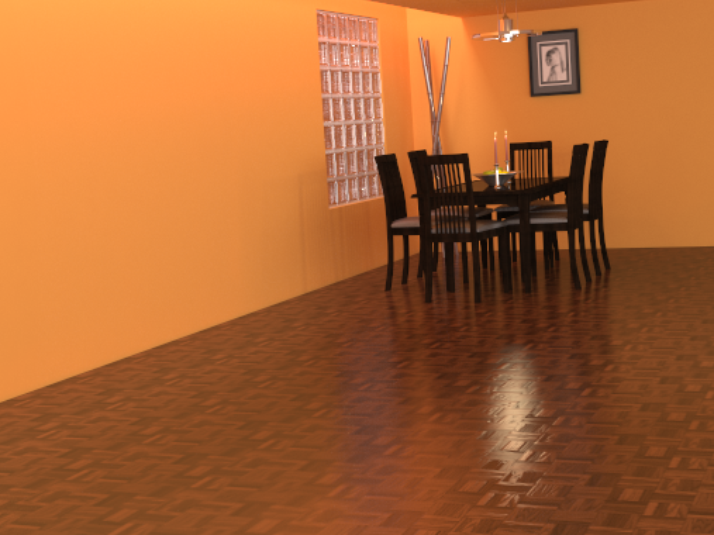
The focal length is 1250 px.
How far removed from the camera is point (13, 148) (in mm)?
4941

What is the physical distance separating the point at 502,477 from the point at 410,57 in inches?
245

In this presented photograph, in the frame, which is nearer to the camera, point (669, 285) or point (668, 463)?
point (668, 463)

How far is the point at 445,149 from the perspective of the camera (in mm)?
9264

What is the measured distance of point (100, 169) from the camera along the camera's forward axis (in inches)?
217

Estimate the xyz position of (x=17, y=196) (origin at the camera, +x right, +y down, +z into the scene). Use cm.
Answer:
(-135, -28, 496)

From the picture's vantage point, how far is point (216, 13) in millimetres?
6515

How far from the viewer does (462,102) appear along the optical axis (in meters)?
9.17

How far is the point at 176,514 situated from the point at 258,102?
13.1 ft

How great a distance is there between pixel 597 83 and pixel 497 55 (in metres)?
0.76

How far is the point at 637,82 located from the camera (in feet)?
28.5

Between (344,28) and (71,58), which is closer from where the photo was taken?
(71,58)

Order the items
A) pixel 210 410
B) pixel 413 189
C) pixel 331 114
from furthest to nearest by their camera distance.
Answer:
pixel 413 189
pixel 331 114
pixel 210 410

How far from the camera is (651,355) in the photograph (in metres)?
4.98

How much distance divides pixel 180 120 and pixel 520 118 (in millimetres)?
3538

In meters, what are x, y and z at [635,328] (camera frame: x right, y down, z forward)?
(1.25, 0.27, 5.61)

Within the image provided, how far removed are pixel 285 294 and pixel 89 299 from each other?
1.97 m

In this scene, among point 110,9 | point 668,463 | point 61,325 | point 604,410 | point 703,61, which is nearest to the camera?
point 668,463

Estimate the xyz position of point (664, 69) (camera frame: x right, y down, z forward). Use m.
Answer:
(2.11, -1.36, 8.60)

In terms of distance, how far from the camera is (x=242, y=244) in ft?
22.2

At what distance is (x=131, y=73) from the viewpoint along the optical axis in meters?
5.75

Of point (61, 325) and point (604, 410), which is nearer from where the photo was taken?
point (604, 410)

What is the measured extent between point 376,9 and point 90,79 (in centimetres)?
362
